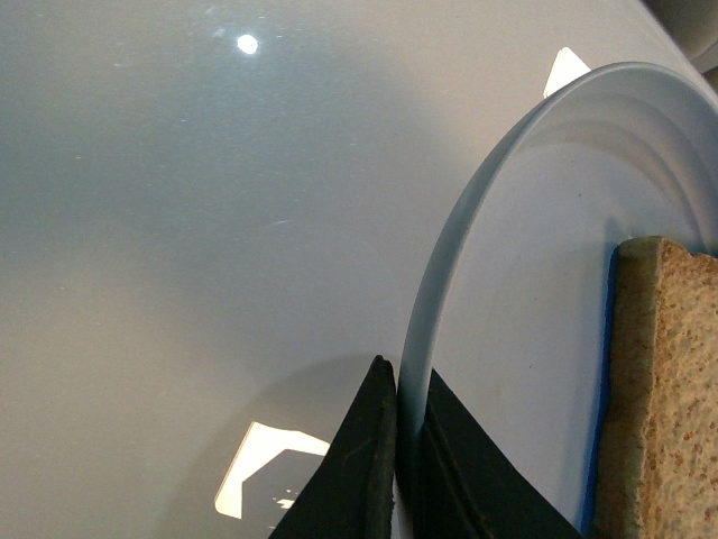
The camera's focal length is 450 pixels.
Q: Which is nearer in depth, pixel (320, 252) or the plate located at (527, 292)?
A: the plate located at (527, 292)
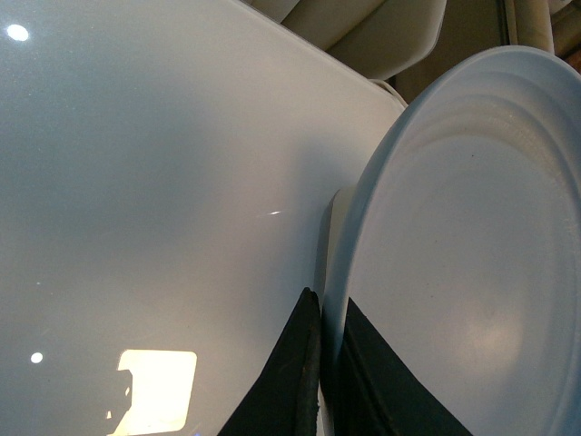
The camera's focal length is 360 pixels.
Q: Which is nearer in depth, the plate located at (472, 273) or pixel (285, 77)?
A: the plate located at (472, 273)
